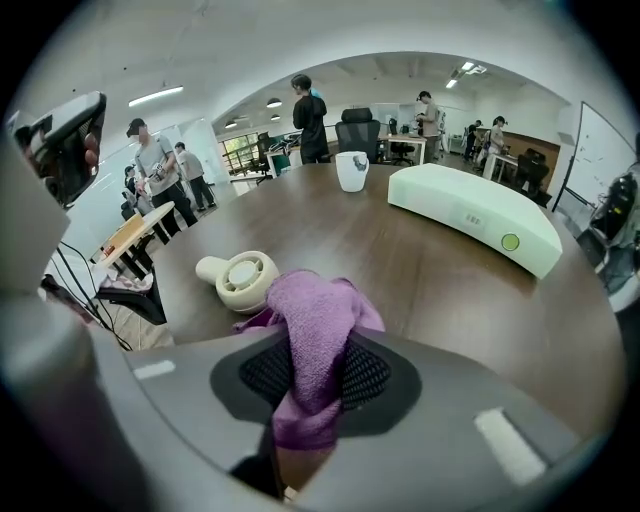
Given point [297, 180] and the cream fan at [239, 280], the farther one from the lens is point [297, 180].
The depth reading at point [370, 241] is 22.9 cm.
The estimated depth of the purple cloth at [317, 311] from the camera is 8.7 cm.
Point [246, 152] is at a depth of 412.3 cm.
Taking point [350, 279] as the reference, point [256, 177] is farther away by 373.7 cm.
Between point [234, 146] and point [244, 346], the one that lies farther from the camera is point [234, 146].
